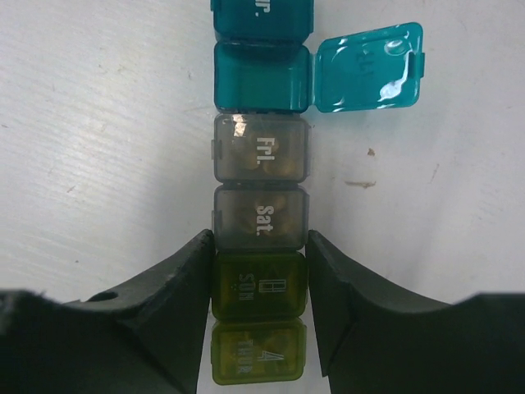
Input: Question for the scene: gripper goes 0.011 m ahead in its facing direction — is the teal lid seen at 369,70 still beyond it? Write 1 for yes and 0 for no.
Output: 1
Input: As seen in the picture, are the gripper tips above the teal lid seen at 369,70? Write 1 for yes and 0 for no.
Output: 0.
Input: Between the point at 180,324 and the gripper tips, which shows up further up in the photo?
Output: The gripper tips are further up in the photo.
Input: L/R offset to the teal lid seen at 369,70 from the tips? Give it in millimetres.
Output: Roughly 40 mm right for the teal lid seen at 369,70.
